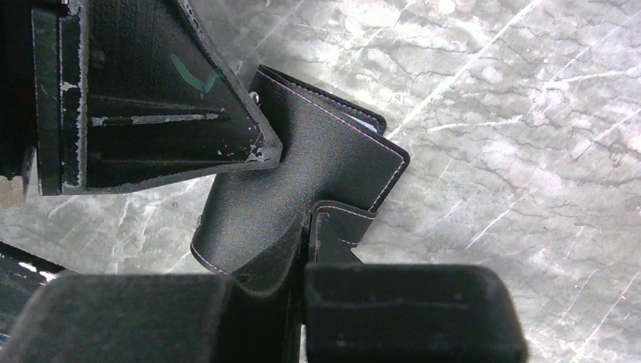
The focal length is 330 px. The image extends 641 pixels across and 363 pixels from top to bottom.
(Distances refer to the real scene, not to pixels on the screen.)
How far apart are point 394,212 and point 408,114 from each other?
0.054m

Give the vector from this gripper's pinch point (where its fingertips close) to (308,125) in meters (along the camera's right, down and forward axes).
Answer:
(-0.003, -0.044, 0.005)

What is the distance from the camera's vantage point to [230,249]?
0.172 meters

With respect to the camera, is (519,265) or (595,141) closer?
(595,141)

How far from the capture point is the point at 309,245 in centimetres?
10.2

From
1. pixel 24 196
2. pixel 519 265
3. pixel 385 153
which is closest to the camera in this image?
pixel 24 196

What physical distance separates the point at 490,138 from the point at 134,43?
0.524ft

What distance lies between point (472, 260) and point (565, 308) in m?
0.067

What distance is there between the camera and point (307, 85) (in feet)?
0.535

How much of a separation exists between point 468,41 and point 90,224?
0.763ft

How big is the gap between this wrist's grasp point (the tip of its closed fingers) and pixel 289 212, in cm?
2.0

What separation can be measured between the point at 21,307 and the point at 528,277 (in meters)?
0.319

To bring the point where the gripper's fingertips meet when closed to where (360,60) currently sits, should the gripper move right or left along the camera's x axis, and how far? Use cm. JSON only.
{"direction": "right", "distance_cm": 2.2}

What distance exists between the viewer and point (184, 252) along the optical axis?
19.6 cm

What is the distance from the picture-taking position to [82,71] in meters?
0.078

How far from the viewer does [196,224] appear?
0.626 feet

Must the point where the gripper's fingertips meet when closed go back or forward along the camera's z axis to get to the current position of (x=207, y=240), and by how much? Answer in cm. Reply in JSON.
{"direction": "forward", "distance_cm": 2.4}

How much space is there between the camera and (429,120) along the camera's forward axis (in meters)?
0.168

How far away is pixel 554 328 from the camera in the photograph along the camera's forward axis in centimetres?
19.8

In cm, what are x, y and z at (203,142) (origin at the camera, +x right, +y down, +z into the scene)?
(-4.6, -1.4, 12.4)

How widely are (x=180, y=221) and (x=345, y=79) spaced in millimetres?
124

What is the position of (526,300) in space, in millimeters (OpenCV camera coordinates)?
(119, 72, 193)

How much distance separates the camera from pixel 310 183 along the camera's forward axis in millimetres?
160

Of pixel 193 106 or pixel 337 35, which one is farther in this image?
pixel 337 35

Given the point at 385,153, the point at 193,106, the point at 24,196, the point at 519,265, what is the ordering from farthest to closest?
the point at 519,265
the point at 385,153
the point at 193,106
the point at 24,196

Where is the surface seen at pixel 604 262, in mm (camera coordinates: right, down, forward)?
(158, 47, 184)
